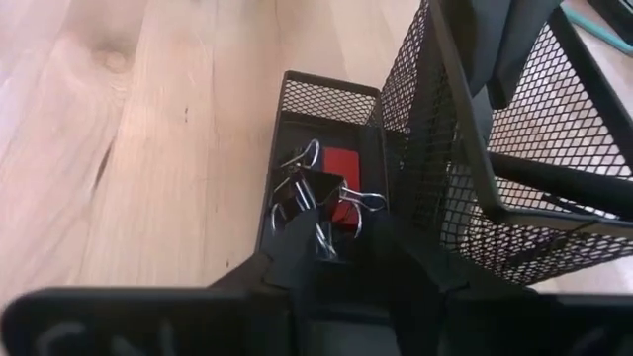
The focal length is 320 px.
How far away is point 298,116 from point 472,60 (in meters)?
0.101

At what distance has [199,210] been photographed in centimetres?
15.6

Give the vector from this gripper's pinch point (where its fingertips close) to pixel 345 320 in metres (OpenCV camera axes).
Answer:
(0.002, 0.043, 0.026)

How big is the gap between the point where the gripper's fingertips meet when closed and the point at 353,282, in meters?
0.042

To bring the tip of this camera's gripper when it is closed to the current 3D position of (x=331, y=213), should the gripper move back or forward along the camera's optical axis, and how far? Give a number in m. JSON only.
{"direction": "forward", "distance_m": 0.042}

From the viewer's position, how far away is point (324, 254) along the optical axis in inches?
5.58

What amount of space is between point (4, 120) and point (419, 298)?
8.24 inches

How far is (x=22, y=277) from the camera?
5.02 inches

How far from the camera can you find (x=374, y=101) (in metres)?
0.184

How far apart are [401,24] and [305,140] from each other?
165 millimetres

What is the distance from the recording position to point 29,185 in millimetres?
146

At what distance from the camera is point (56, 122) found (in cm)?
16.5

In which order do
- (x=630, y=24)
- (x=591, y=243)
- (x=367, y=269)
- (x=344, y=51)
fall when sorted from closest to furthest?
(x=591, y=243), (x=367, y=269), (x=344, y=51), (x=630, y=24)

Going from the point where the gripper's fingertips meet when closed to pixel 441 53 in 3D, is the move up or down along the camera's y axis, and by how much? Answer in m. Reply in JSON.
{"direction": "up", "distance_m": 0.062}

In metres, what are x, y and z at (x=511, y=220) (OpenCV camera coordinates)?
(0.046, 0.010, 0.074)

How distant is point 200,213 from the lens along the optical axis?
156 millimetres

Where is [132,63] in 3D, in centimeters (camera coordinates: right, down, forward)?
(-11.3, -7.0, 19.5)

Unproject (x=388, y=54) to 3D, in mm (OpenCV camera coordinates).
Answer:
(57, -97, 250)

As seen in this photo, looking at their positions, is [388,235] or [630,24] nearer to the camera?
[388,235]

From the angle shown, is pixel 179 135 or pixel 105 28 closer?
pixel 179 135

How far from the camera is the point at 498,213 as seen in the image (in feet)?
0.241

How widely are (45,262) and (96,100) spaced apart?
0.091 metres

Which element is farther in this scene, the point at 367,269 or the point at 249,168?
the point at 249,168

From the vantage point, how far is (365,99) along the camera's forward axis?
18.6 cm

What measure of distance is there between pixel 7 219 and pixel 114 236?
4.4 cm

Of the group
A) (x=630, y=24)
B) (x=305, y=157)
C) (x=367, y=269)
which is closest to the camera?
(x=367, y=269)

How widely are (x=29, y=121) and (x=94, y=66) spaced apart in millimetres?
48
